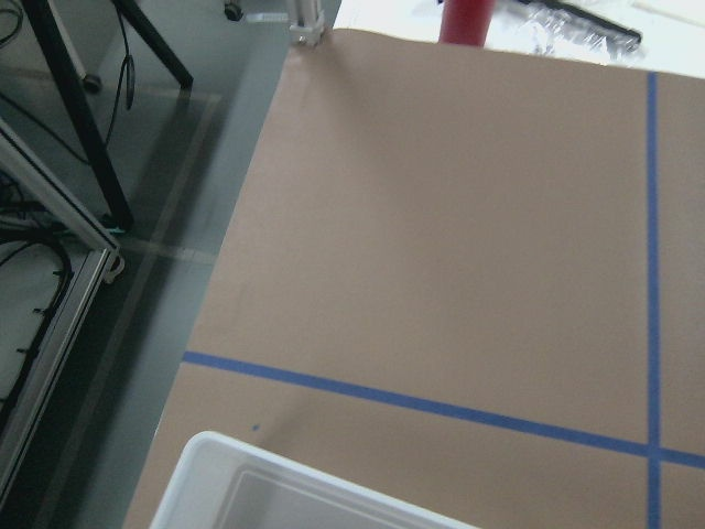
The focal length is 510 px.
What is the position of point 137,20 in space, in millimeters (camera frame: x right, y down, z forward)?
(-496, -568, 1174)

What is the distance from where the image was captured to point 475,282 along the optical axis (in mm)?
475

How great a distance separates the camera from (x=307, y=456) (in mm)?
414

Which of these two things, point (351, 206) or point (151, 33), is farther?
point (151, 33)

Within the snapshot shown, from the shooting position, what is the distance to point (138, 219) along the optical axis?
4.273ft

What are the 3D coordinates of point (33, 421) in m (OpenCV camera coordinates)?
(-0.670, 0.323, 1.070)

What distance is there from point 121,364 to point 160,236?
0.326 meters

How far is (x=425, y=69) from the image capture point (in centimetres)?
58.4

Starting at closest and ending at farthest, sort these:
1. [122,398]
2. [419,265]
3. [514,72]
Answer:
[419,265], [514,72], [122,398]

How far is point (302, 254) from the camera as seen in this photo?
49.0cm

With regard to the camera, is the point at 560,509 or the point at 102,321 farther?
the point at 102,321

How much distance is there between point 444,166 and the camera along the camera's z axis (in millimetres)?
529

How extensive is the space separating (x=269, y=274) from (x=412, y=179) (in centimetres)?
17.5

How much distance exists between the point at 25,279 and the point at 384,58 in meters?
1.058

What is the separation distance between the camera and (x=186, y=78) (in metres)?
1.444

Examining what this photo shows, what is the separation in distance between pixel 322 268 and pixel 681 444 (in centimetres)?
33.4

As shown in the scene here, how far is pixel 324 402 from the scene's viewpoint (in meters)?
0.431

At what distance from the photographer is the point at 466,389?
43.4cm

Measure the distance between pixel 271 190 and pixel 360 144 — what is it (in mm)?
107

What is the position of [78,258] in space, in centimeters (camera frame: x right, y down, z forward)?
(-64.2, -2.1, 119.8)

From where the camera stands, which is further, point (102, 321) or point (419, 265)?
point (102, 321)

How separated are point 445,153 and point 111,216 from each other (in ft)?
3.297

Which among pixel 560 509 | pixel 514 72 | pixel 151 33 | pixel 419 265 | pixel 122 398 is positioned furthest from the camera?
pixel 151 33
